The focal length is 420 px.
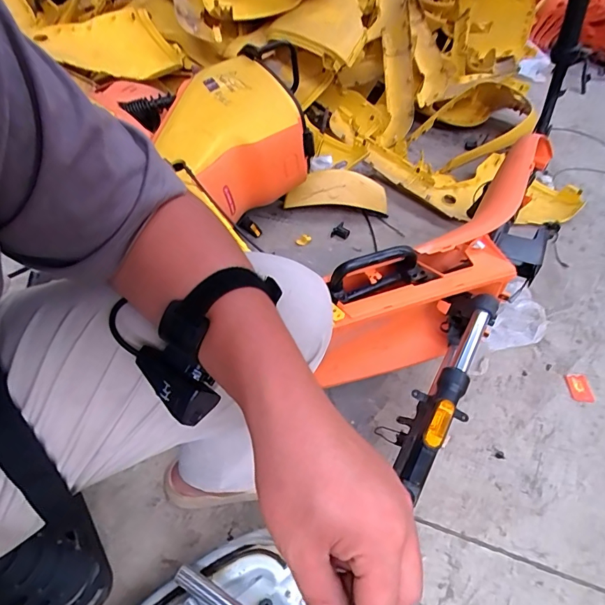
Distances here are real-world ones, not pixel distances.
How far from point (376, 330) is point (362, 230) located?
518mm

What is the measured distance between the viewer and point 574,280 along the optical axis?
120.5cm

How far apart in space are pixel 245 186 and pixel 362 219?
15.03 inches

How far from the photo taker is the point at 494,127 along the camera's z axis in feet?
6.819

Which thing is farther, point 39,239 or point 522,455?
point 522,455

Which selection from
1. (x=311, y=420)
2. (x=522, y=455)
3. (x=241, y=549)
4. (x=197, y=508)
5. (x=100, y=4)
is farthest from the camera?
(x=100, y=4)

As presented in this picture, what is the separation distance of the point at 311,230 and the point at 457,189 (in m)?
0.576

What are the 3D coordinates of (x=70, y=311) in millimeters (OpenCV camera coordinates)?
(-202, 8, 369)

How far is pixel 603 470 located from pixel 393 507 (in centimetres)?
83.5

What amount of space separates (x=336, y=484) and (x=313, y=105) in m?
1.486

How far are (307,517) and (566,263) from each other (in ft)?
4.291

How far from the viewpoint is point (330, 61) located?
1225 mm

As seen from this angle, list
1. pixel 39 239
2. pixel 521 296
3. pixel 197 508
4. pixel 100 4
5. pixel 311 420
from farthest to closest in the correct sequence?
1. pixel 100 4
2. pixel 521 296
3. pixel 197 508
4. pixel 39 239
5. pixel 311 420

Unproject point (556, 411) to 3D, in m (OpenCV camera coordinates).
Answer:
(0.535, 0.230, 0.891)

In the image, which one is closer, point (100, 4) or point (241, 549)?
point (241, 549)

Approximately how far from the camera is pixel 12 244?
0.281 m

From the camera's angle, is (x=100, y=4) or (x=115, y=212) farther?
(x=100, y=4)

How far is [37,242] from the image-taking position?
285 mm

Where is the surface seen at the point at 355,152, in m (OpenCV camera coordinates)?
(0.166, -0.467, 1.317)

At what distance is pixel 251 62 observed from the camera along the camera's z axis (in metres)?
1.047

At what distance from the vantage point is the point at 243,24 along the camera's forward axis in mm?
1360

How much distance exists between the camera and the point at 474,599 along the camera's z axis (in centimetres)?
65.8

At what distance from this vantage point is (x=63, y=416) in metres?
0.361
